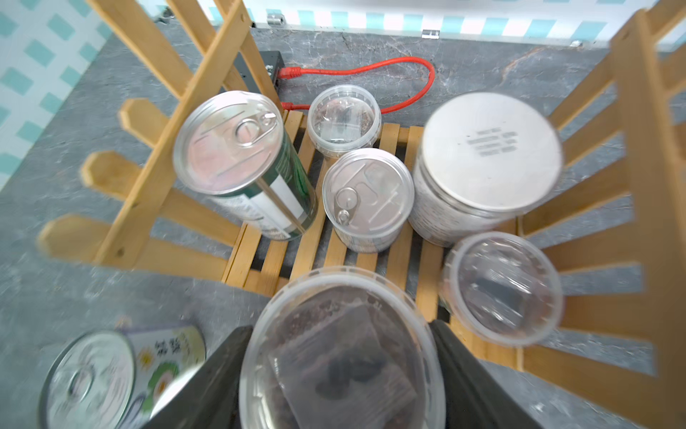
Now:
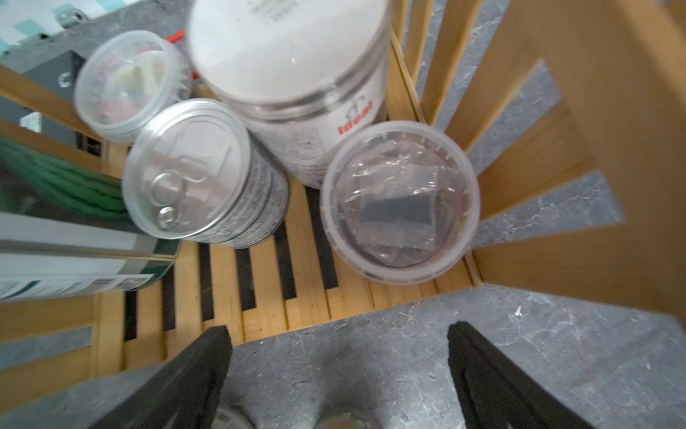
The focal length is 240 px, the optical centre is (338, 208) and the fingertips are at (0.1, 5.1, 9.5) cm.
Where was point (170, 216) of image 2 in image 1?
[345, 217]
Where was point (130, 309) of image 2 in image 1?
[260, 249]
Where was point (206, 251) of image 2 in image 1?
[326, 238]
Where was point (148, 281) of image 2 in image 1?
[284, 239]
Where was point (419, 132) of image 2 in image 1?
[531, 251]
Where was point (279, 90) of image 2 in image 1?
[470, 197]
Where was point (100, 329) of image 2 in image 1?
[237, 252]
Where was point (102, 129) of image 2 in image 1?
[319, 140]
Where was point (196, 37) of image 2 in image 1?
[428, 138]
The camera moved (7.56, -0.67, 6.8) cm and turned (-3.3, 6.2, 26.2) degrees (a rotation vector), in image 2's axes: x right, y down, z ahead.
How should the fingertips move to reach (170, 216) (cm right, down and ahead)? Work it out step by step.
Match in image 1: (345, 217)
Lens distortion: small
Corrected for the turn = (345, 217) rotated by (3.3, -6.2, -26.2) degrees = (320, 205)
Parallax in x = 320 - 170 = 150 px
Pixels from centre = 320 - 338 = -18 px
Depth = (focal length * move right - pixels from centre * move ahead) / parallax = (240 * 7.56 - (-18) * 6.8) / 150 = (1814.4 - (-122.4)) / 150 = 1936.8 / 150 = 12.9 cm
Right of the camera = (x - centre x) * depth / focal length = (170 - 338) * 12.9 / 240 = -9.0 cm
Down from the camera = (y - centre y) * depth / focal length = (216 - 208) * 12.9 / 240 = 0.4 cm
Offset = (right, down, depth) - fingertips = (-9.0, 0.4, 12.9) - (0.1, 5.1, 9.5) = (-9.1, -4.7, 3.4) cm
Is that point where the fingertips would close? no
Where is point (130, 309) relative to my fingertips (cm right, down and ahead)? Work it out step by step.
Match in image 1: (260, 249)
Lens distortion: small
Corrected for the turn = (260, 249) rotated by (3.3, -6.2, -26.2) degrees = (256, 273)
Parallax in x = 256 - 130 = 126 px
Pixels from centre = 256 - 338 = -82 px
Depth = (focal length * move right - pixels from centre * move ahead) / parallax = (240 * 7.56 - (-82) * 6.8) / 126 = (1814.4 - (-557.6)) / 126 = 2372 / 126 = 18.8 cm
Right of the camera ≈ -16.3 cm
Down from the camera ≈ 7.5 cm
Offset = (right, down, depth) - fingertips = (-16.3, 7.5, 18.8) - (0.1, 5.1, 9.5) = (-16.4, 2.4, 9.3) cm
Is that point where the fingertips would close? no
